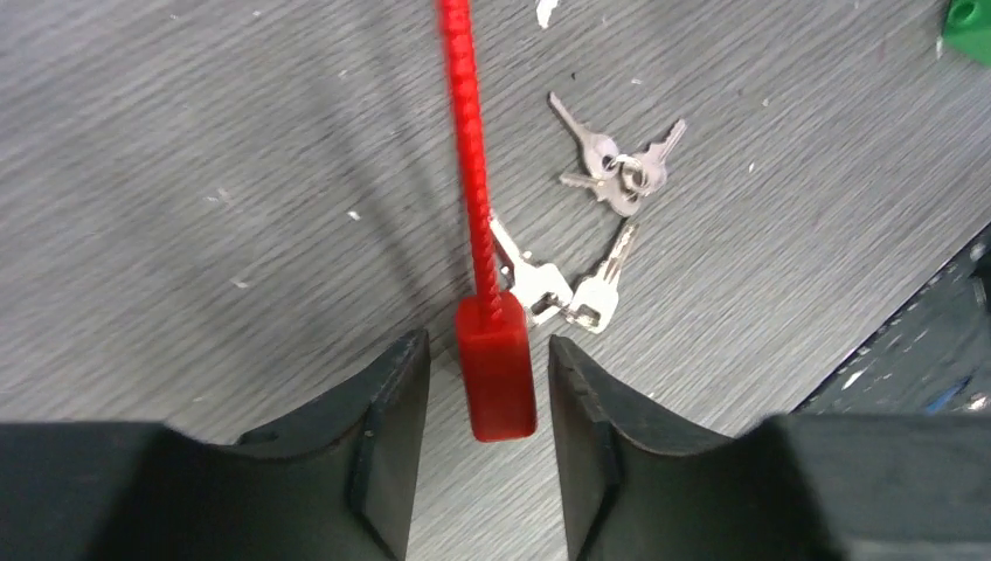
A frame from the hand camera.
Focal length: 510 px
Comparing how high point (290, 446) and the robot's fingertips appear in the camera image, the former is lower.
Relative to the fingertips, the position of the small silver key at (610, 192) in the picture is higher.
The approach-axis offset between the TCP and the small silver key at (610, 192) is 45 millimeters.
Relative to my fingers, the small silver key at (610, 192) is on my right.
